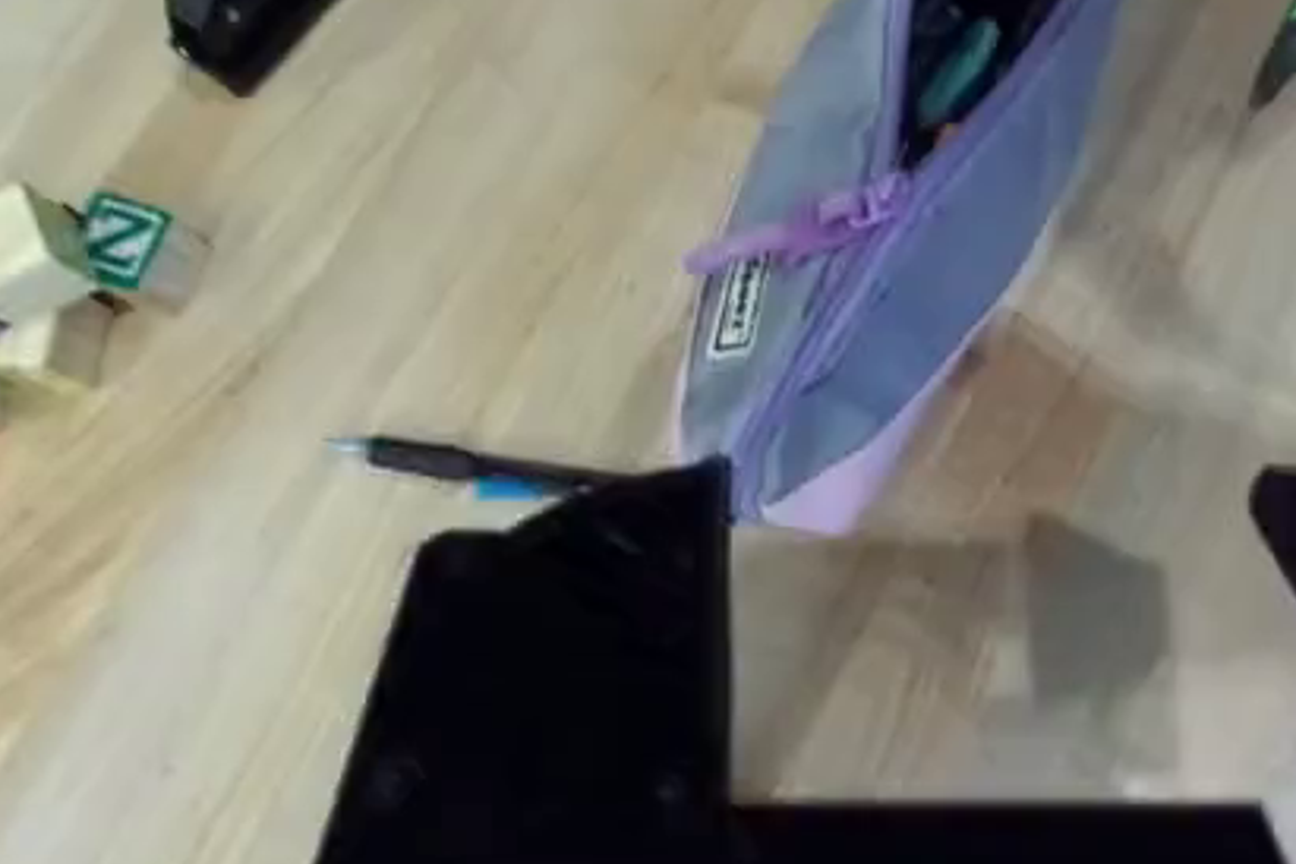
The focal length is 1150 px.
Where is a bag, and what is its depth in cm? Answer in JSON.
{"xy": [859, 266], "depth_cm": 31.6}
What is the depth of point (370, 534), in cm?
39.3
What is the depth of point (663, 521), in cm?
14.2
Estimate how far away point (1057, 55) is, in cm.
32.8
